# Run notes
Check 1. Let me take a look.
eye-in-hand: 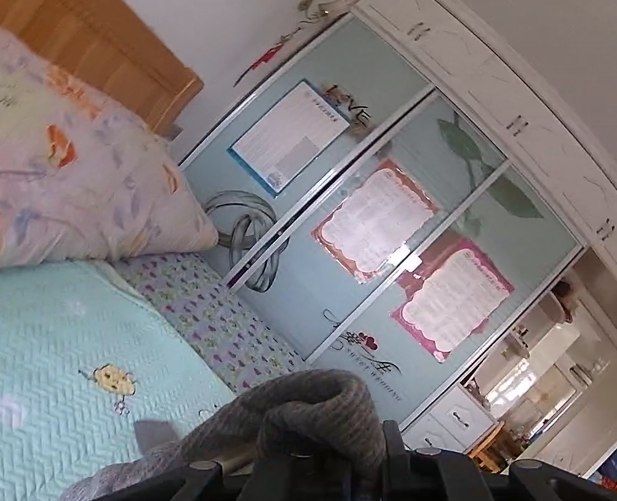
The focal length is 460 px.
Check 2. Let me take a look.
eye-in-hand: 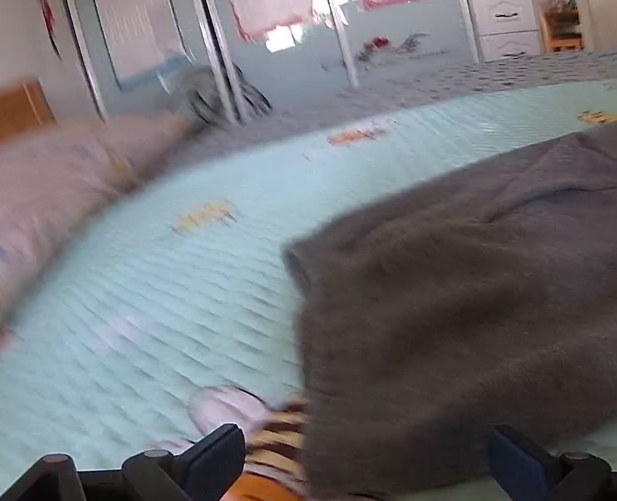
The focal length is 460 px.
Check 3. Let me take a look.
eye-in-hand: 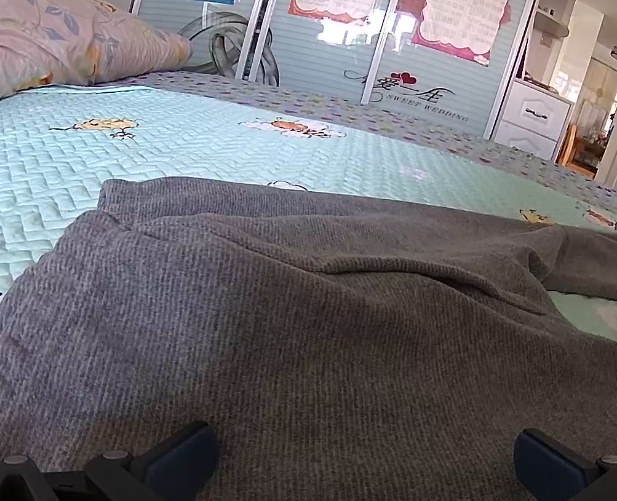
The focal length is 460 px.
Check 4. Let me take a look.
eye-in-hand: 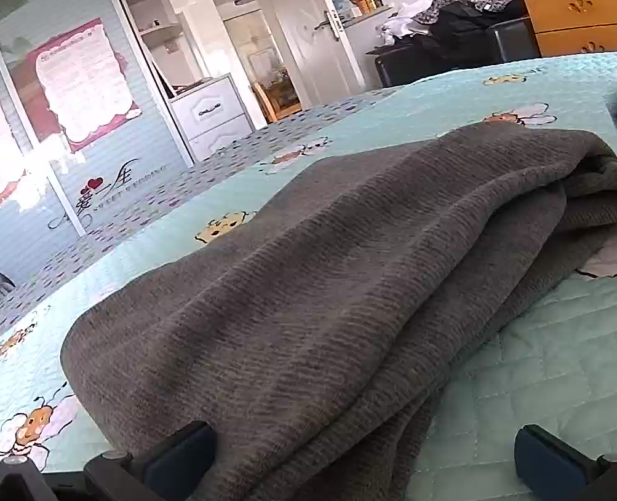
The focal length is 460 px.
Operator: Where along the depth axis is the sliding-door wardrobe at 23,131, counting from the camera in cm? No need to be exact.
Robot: 199 cm
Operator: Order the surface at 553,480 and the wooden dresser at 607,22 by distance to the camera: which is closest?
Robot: the surface at 553,480
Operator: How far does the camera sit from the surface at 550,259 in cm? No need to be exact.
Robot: 21 cm
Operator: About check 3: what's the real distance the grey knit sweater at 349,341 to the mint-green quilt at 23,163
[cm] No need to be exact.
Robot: 38 cm
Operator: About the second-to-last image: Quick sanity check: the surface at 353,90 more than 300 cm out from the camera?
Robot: no
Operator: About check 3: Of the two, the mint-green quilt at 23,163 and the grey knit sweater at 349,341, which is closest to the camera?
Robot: the grey knit sweater
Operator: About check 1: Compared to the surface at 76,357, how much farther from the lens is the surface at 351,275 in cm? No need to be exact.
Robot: 198 cm
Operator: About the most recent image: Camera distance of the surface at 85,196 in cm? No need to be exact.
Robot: 221 cm
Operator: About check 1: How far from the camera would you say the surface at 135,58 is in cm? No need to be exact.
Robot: 139 cm
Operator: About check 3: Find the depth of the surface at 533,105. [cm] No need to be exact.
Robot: 228 cm
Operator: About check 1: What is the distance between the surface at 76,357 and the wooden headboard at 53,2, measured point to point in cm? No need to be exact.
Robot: 89 cm
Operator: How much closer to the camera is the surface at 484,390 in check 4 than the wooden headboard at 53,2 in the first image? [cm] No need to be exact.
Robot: 76 cm
